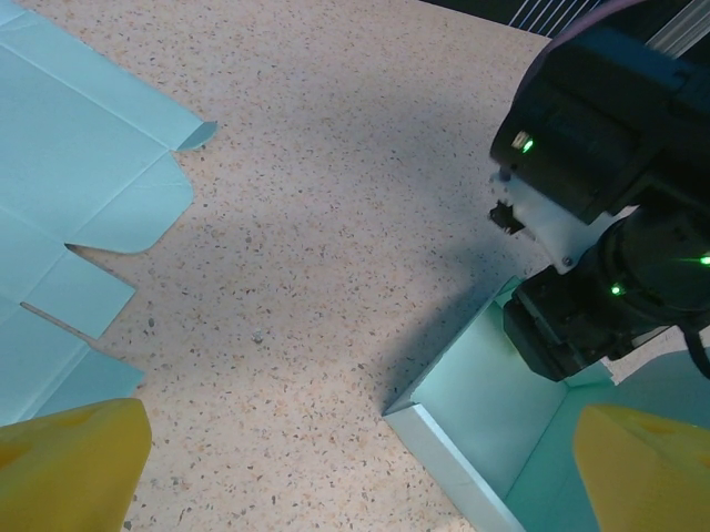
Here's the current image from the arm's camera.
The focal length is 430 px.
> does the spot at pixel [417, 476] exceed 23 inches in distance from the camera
No.
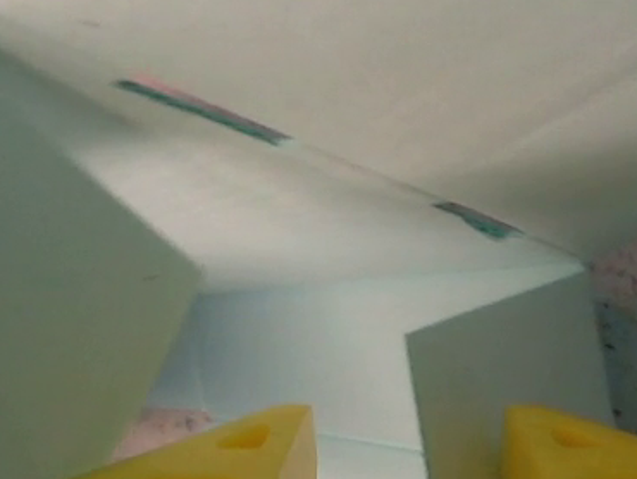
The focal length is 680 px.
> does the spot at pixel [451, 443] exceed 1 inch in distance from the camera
Yes.
